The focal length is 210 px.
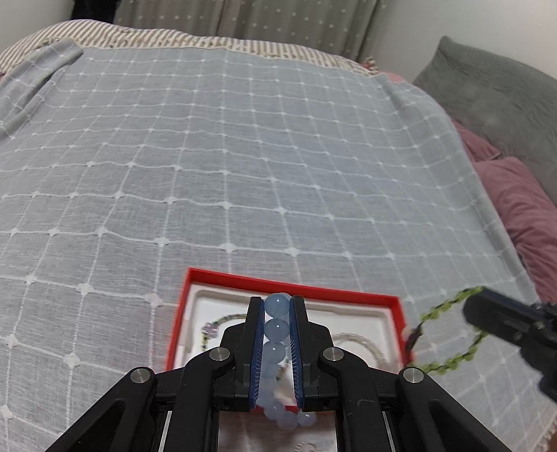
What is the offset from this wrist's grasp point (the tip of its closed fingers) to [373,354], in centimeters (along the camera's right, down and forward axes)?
(7.9, 6.6, 5.4)

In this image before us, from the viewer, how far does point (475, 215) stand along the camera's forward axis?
45.9cm

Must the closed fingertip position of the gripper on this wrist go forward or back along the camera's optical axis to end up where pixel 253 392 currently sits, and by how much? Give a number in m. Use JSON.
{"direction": "back", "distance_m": 0.063}

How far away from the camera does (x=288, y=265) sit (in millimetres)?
272

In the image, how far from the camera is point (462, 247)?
0.387 metres

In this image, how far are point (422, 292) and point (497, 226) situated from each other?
0.342 m

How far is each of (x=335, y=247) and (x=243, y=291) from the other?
160 millimetres

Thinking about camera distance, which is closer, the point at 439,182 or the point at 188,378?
the point at 188,378

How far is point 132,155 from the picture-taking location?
34.2cm

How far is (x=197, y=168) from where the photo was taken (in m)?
0.355

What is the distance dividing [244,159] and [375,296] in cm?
30.2

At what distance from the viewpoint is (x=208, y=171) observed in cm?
35.3

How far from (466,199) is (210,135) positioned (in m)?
0.587

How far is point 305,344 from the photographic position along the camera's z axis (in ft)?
0.273

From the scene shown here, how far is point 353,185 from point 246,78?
43.5 centimetres

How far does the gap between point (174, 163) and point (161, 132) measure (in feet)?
0.407

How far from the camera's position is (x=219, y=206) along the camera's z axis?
1.013 ft

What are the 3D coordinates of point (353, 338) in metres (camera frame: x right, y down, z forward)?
(0.061, 0.086, 0.190)

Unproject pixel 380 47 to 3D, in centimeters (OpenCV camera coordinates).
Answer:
(83.7, -152.6, 154.7)

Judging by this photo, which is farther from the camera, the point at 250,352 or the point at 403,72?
the point at 403,72

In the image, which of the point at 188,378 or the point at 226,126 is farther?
the point at 226,126

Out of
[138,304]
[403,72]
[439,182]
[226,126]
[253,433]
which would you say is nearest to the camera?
[253,433]

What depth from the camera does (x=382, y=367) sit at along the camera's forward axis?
176mm

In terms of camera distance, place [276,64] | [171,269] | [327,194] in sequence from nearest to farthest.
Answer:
[171,269] → [327,194] → [276,64]

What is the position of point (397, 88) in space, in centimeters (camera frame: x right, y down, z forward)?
(38.1, -46.7, 65.6)

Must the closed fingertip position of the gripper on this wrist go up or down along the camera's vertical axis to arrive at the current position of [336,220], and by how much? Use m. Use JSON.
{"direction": "up", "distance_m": 0.053}

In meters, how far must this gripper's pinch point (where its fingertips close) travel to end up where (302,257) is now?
0.158
